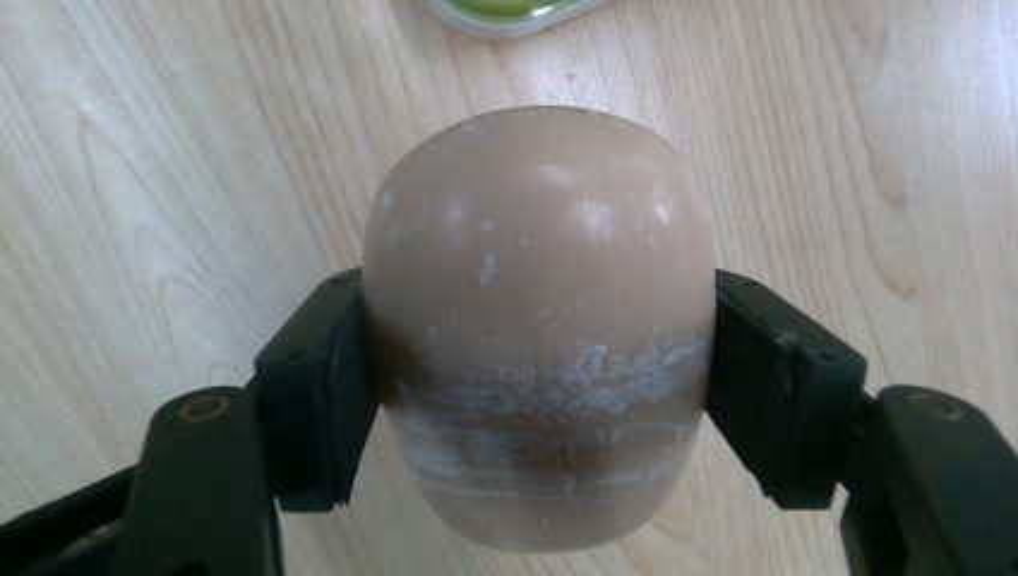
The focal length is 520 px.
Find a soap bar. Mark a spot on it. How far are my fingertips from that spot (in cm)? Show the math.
Where the fingertips would meet: pixel (549, 318), depth ≈ 11.2 cm
Soap bar: pixel (539, 253), depth ≈ 6.2 cm
Ahead = object depth - fingertip depth = 6.2 - 11.2 = -5.0 cm
Right of the fingertips ≈ -0.5 cm
Down from the fingertips ≈ -1.1 cm
Distance = √(ahead² + right² + down²) = √((-5.0)² + (-0.5)² + (-1.1)²) = 5.1 cm
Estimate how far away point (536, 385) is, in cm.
6.7
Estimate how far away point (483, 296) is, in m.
0.065
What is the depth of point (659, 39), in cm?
14.7
